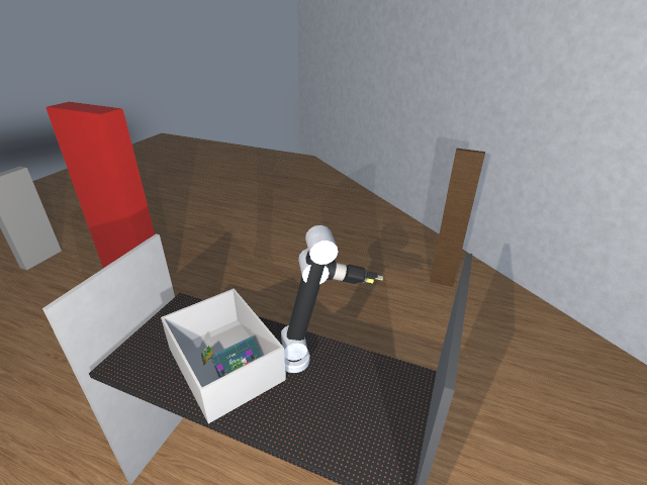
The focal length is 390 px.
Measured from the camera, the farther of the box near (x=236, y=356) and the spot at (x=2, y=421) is the spot at (x=2, y=421).
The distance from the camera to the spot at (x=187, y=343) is 158 cm.
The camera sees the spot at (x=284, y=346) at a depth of 140 cm.
